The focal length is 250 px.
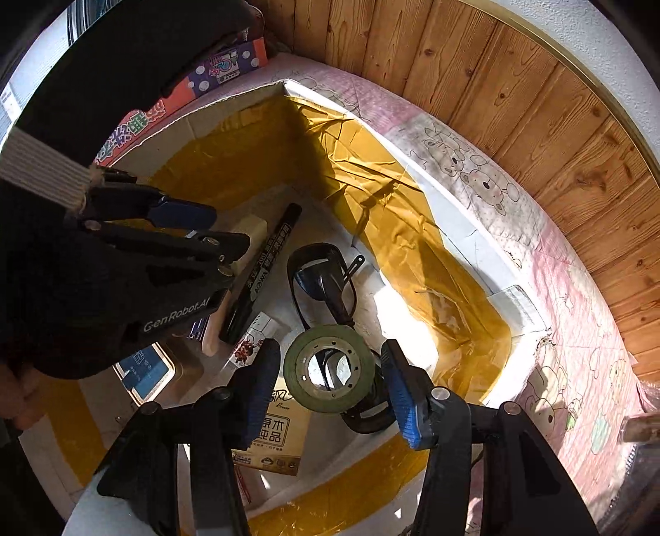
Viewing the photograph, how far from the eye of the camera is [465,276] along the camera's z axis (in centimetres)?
13.5

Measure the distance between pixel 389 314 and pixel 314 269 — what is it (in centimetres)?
7.5

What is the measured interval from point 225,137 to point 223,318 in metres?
0.140

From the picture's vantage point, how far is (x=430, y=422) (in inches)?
2.67

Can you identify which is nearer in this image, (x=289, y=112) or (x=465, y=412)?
(x=465, y=412)

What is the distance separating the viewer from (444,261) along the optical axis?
144 millimetres

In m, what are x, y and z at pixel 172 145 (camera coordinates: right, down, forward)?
(-0.105, -0.092, 0.130)

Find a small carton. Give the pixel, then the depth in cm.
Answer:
(274, 437), 14.5 cm

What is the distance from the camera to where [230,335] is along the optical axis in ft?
0.617

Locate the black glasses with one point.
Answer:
(326, 276)

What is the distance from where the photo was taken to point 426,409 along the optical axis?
7.2 cm

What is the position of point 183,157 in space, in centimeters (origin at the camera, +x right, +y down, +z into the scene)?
(-10.2, -8.8, 14.3)

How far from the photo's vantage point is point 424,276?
170 mm

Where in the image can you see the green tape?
(330, 375)

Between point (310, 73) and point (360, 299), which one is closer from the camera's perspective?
point (360, 299)

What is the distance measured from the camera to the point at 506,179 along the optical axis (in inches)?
12.22

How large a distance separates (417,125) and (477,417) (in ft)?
1.247

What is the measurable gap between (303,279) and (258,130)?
12.3 cm

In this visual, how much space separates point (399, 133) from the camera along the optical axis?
0.307 meters

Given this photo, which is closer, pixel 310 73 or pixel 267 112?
pixel 267 112
